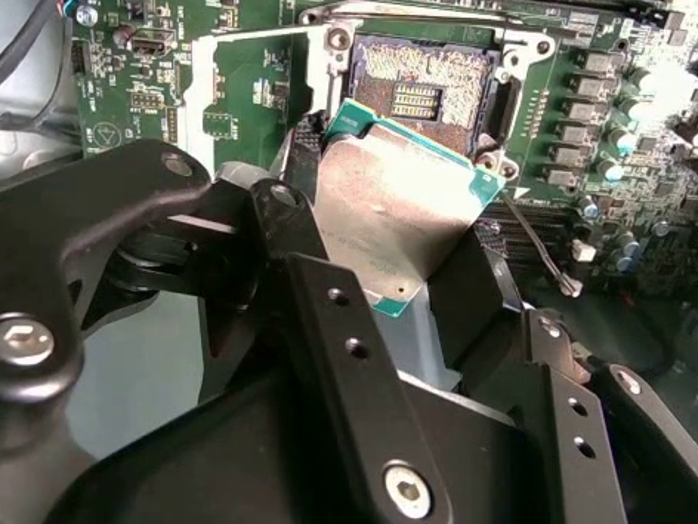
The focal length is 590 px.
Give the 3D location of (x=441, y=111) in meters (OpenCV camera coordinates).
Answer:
(0.039, -0.064, 0.245)

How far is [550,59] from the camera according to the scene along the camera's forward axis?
0.235 m

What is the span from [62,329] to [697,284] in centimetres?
29.8

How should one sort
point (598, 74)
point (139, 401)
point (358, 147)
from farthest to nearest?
point (598, 74)
point (139, 401)
point (358, 147)

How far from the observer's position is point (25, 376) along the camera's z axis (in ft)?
0.202

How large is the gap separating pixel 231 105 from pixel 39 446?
20.1cm

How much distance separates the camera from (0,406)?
0.197ft

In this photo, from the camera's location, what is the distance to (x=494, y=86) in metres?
0.239

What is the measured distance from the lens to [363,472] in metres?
0.063

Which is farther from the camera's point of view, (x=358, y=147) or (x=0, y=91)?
(x=0, y=91)

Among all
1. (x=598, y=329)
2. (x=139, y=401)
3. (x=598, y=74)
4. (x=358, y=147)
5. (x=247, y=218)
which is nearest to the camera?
(x=247, y=218)

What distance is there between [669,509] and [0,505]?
0.307 ft

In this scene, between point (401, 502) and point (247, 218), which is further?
point (247, 218)

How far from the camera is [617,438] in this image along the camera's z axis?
0.105 metres

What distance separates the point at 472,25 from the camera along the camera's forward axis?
0.226m

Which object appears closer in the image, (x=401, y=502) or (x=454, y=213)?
(x=401, y=502)

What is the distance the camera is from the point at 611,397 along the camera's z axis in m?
0.106

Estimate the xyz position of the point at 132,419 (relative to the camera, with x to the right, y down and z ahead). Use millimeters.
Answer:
(-76, 55, 207)

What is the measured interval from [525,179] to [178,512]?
23.8 centimetres

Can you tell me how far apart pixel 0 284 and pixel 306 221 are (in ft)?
0.183

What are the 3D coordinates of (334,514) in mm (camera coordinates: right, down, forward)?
(-2, 27, 64)

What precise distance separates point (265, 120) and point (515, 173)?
4.48 inches

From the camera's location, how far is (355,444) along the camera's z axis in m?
0.066
